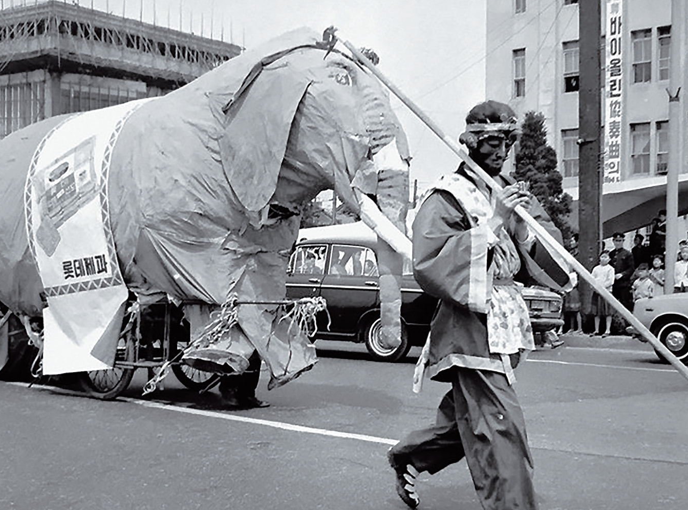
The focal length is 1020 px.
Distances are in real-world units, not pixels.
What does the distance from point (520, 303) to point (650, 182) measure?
16978 millimetres

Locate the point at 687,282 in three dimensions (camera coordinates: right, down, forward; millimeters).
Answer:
(5360, 428, 15918)

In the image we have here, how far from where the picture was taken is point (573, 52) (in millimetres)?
33493

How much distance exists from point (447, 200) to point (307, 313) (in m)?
3.88

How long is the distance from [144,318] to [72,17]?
6338cm

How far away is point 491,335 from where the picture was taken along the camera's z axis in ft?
15.2

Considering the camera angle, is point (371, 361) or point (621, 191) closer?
point (371, 361)

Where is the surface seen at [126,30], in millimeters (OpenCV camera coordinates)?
(-15388, -15822, 72160)

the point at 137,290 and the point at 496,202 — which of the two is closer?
the point at 496,202

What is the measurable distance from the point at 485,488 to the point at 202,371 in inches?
169

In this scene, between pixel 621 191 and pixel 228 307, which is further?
pixel 621 191

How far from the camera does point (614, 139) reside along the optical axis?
97.8 ft

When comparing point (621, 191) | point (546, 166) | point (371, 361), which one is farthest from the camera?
point (546, 166)

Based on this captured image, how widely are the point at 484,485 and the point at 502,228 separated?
116 cm

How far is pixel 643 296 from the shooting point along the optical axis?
16091 mm

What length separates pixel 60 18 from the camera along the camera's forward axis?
67342 mm

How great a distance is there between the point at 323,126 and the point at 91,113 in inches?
109

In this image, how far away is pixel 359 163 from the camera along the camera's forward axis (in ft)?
25.5

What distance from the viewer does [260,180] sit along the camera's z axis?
7.91 meters

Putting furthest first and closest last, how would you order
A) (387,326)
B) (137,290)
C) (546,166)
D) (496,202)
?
(546,166) > (137,290) > (387,326) > (496,202)

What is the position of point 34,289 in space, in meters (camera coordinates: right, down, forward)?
(-2.83, 0.31, 9.41)

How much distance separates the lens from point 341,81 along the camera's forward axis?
7.92 m

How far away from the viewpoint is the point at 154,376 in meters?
8.53
